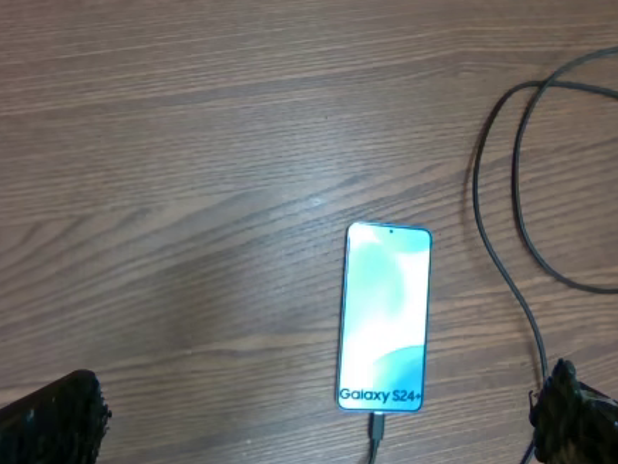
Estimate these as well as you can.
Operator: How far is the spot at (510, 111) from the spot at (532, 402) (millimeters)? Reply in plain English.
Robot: In the real scene, the spot at (510, 111) and the spot at (532, 402) are separated by 271 mm, point to point.
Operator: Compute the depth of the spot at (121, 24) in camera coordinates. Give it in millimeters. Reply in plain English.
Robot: From the lens, the spot at (121, 24) is about 395 mm away.
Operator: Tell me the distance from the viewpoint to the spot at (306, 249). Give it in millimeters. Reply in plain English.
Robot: The image puts the spot at (306, 249) at a depth of 396 mm.
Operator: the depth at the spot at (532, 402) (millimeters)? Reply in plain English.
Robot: Measured from the camera, the spot at (532, 402) is 408 mm away.
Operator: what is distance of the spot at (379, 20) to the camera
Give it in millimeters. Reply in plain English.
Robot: The camera sees the spot at (379, 20) at a depth of 421 mm.
